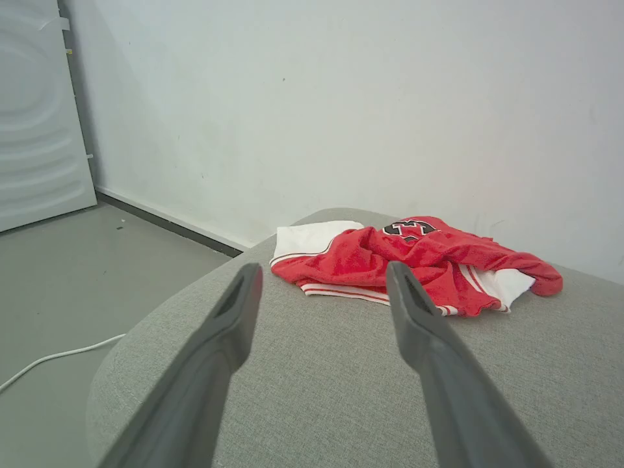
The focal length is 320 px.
How far is the spot at (379, 89) from me, looking through this camera? Use cm.
Approx. 70 centimeters.
Roughly how much farther back than the spot at (337, 392) is the spot at (13, 169)? Use cm.
Approx. 93 centimeters.
Of the spot at (204, 431) and the spot at (237, 234), which one is farther from the camera?
The spot at (237, 234).
The spot at (379, 441) is how far from the camera? Use cm.
Approx. 23 centimeters.
The spot at (58, 43) — depth? Use cm.
Approx. 118 centimeters.
Please estimate how far the spot at (379, 89) lies from the spot at (204, 431). Use cm.
Approx. 75 centimeters.
